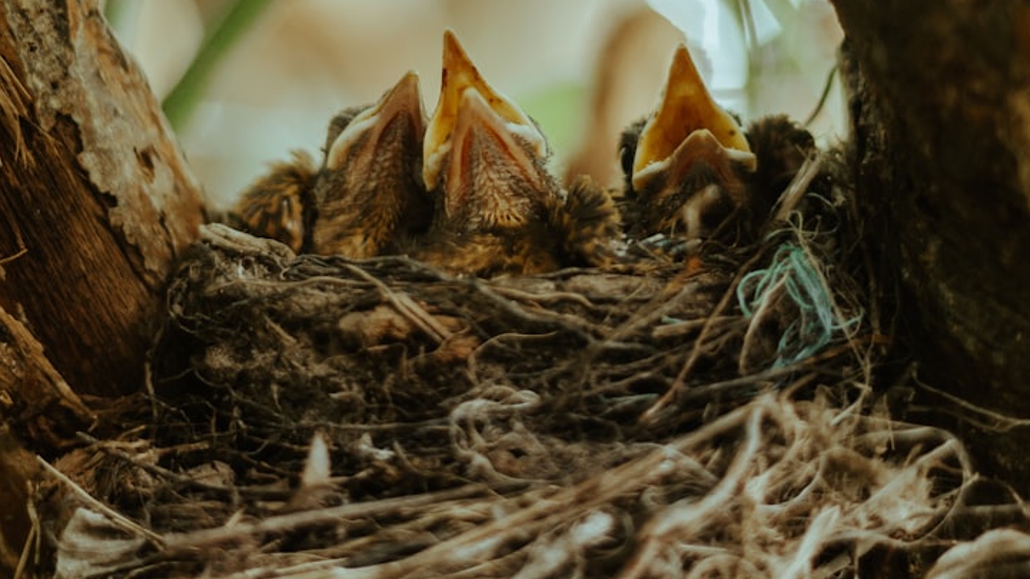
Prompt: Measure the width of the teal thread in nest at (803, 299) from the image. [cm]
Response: Around 1.6cm, I'd say.

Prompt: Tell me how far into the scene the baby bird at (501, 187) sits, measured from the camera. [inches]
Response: 15.5in, roughly.

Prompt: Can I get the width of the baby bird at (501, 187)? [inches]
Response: The baby bird at (501, 187): about 1.2in.

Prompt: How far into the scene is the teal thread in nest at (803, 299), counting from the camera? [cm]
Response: 32.5cm or so.

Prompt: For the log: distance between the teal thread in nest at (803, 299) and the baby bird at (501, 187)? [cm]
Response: About 8.4cm.

